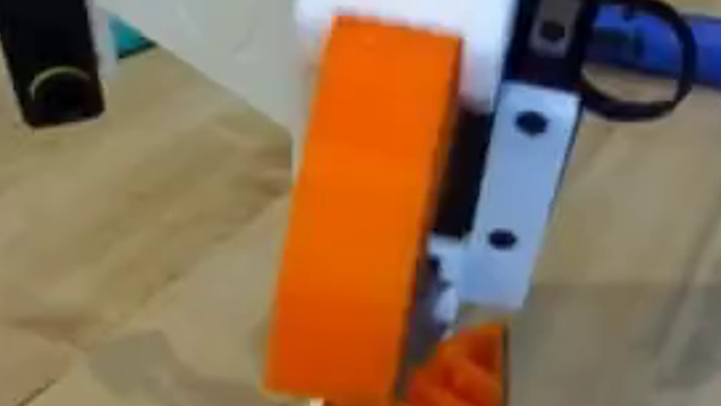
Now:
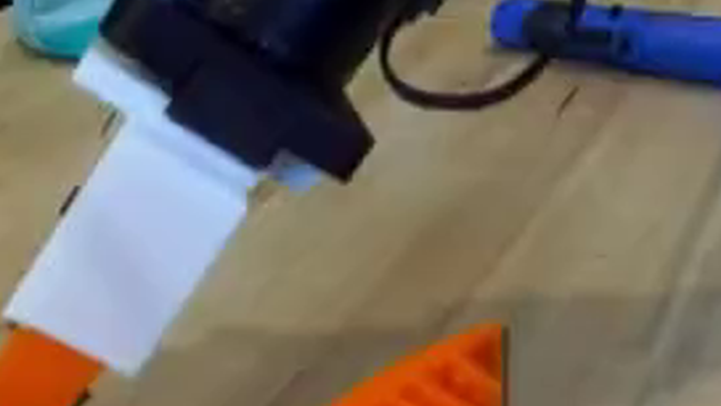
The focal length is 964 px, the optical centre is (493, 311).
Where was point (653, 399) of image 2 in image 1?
[664, 400]
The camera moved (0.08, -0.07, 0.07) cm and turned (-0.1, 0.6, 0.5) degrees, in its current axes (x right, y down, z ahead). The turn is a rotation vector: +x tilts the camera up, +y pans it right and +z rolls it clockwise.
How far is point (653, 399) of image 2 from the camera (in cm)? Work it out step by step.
Same point in image 1: (664, 400)
Lens distortion: small
With the camera's turn undone = (664, 400) rotated by (0.1, -0.6, -0.5) degrees = (654, 397)
Parallax in y = 397 - 399 = -2 px, too small to triangulate
Depth by eye ~ 42.7 cm
